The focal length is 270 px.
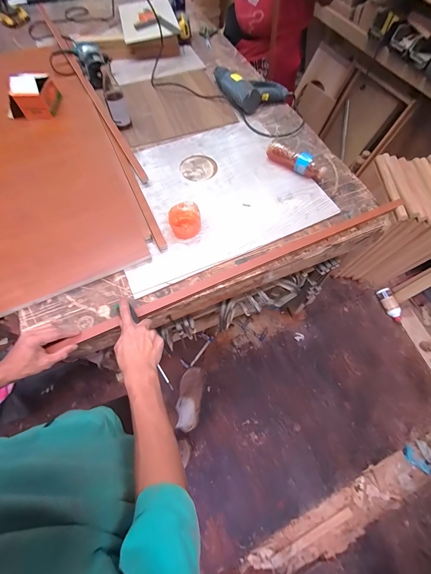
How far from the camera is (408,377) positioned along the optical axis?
1409 millimetres

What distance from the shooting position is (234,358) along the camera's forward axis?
1379 millimetres

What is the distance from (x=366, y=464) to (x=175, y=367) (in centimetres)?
97.5

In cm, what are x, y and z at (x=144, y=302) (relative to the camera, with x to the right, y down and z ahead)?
(-16.2, 3.3, 62.7)

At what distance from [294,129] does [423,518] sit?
165.1 cm

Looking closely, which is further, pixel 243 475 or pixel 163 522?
pixel 243 475

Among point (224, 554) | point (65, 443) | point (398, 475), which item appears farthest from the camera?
point (398, 475)

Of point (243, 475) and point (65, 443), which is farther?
point (243, 475)

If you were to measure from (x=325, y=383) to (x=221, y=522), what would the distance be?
73.7 centimetres

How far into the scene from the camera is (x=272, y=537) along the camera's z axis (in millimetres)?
1186

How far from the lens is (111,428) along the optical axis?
23.06 inches

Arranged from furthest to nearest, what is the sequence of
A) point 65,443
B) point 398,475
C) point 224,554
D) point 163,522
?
point 398,475, point 224,554, point 65,443, point 163,522

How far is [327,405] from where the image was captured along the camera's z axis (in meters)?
1.281

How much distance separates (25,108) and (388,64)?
171.6 cm

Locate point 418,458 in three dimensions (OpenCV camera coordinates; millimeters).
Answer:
(954, 802, 1266)

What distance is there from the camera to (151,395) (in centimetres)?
44.8

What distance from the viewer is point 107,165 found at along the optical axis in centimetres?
78.2

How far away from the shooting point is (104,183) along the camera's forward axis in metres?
0.780

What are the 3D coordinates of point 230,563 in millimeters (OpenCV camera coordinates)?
(62, 1079, 1089)

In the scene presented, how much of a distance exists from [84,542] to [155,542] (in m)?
0.079

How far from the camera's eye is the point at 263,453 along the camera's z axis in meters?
1.214

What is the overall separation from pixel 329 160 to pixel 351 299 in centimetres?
95.5

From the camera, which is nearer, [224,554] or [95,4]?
[224,554]
